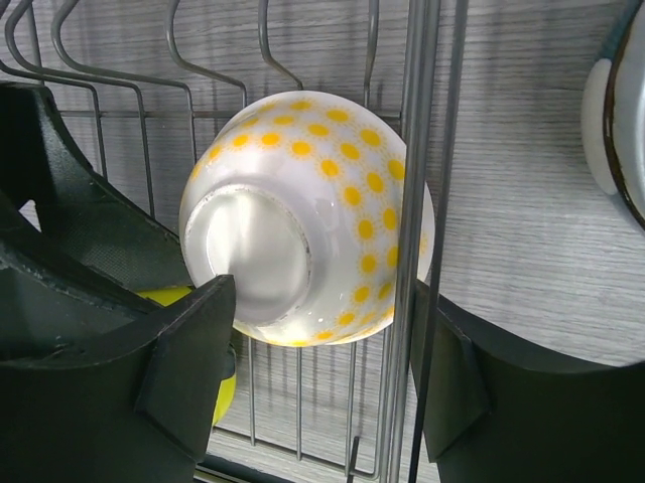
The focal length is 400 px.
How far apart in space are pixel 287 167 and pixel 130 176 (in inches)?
6.12

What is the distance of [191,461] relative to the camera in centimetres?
10.4

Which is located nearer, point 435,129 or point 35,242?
point 35,242

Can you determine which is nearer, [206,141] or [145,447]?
[145,447]

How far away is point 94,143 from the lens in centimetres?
24.7

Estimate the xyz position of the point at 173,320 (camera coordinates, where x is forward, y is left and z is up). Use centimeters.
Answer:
(9.9, 3.8, -2.0)

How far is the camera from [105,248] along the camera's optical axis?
0.19 metres

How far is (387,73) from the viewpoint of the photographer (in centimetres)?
18.1

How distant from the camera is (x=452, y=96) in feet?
0.56

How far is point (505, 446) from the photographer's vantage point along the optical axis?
0.07 meters

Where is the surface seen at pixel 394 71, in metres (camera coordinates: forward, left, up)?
(0.180, -0.032, 0.078)

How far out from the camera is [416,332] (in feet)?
0.42

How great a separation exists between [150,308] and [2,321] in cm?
3.9

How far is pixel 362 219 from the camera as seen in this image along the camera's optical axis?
0.445ft

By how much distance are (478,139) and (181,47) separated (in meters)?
0.16

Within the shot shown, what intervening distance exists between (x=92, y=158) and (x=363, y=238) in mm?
206
